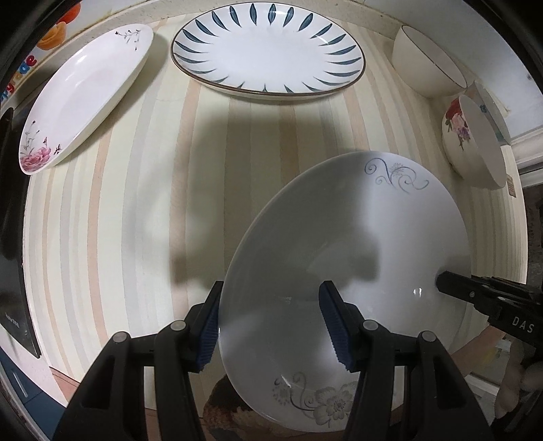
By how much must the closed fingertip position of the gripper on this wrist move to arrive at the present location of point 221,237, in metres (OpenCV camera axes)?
(-0.045, -0.028, 0.048)

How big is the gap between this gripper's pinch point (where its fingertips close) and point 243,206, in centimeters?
8.1

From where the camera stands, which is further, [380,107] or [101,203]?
[380,107]

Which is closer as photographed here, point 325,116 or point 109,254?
point 109,254

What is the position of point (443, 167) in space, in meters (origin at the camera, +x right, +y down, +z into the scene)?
(0.255, -0.094, 0.226)

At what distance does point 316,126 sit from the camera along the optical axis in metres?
0.200

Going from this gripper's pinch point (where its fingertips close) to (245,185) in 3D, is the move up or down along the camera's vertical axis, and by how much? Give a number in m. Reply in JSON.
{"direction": "up", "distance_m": 0.075}

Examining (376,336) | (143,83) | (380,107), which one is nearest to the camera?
(376,336)

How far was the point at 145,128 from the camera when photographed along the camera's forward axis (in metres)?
0.175

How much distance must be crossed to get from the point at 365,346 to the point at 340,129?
8.38 inches

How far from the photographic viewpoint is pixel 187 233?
17.5cm

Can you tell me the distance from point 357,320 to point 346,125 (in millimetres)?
209

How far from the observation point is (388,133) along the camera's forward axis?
0.705ft

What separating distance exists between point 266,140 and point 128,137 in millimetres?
154

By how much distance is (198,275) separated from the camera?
0.173 meters

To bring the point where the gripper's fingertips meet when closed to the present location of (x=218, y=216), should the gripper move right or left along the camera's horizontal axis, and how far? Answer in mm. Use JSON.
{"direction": "left", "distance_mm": 48}

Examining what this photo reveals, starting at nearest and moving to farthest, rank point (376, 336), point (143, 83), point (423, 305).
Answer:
point (376, 336)
point (423, 305)
point (143, 83)

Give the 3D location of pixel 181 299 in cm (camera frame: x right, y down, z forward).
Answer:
(-8.4, 6.3, 16.9)

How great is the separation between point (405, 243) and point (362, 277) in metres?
0.046

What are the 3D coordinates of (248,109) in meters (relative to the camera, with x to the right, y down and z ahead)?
(-0.026, -0.125, 0.191)

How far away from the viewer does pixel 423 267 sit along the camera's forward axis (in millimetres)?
146

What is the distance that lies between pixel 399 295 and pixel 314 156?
154mm

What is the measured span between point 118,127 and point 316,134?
8.94 inches

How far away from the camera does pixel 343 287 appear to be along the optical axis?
14.9cm

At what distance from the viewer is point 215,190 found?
0.181 metres

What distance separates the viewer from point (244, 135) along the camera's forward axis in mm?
189

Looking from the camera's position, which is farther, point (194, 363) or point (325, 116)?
point (325, 116)
